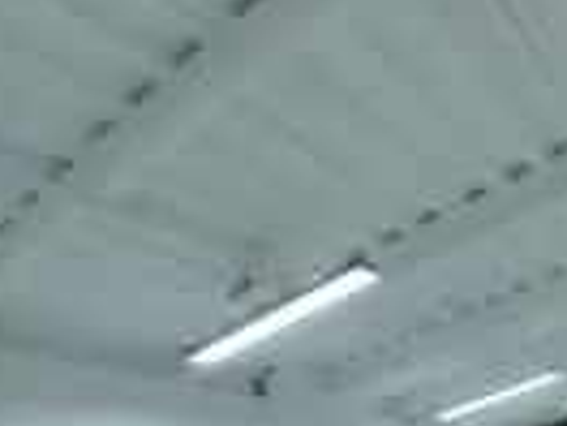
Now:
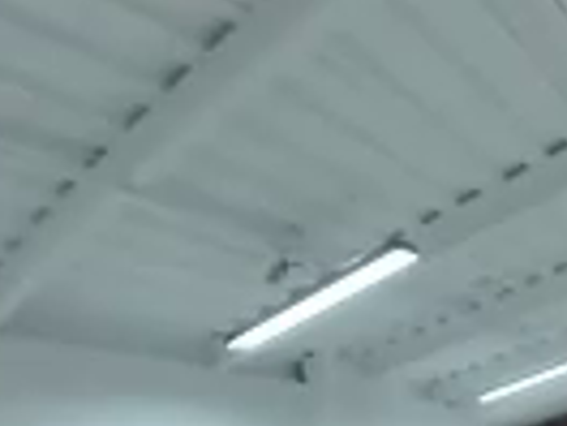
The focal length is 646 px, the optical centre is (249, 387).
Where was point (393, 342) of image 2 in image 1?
[353, 359]
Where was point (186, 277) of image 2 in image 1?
[149, 291]
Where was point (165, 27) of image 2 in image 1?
[133, 44]
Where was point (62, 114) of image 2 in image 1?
[29, 126]
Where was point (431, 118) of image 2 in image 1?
[395, 140]
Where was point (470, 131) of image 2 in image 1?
[433, 153]
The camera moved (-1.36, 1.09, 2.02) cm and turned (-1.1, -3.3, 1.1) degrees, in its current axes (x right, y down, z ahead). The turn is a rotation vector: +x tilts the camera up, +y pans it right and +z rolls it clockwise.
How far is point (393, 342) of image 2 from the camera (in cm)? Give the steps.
Same point in image 1: (353, 359)
Lens distortion: small
Without the rotation = (353, 359) rotated by (1.1, 3.3, -1.1) degrees = (391, 344)
Disparity in x = 391 − 393 = -2 px, too small to triangulate
Depth by eye ≈ 466.8 cm
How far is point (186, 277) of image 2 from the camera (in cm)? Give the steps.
Same point in image 1: (149, 291)
Lens distortion: small
Without the rotation = (149, 291) rotated by (1.1, 3.3, -1.1) degrees = (185, 281)
Disparity in y = 281 − 277 = 4 px, too small to triangulate
Depth by eye ≈ 355.1 cm
